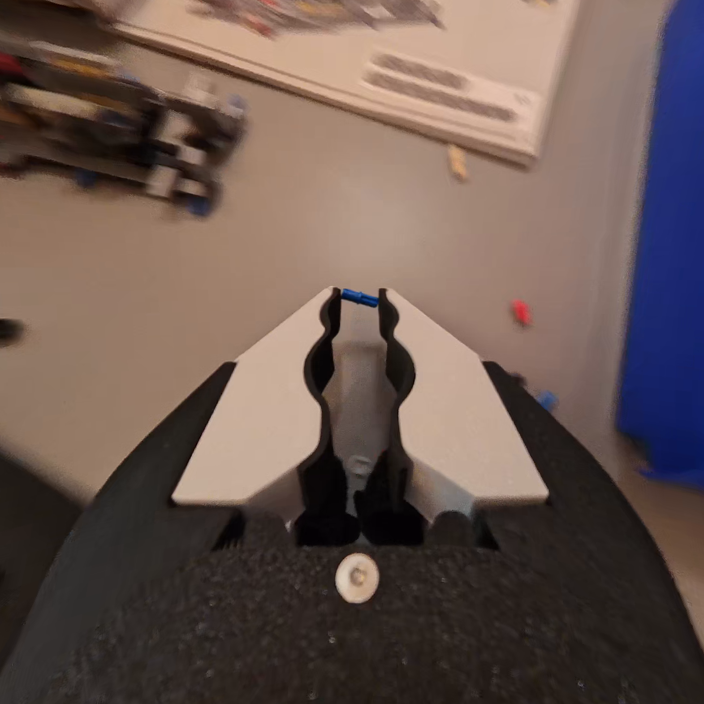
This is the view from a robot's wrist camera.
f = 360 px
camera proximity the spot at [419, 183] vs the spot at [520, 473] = spot at [520, 473]
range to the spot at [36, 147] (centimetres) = 19.0
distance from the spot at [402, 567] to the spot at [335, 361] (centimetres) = 12.3
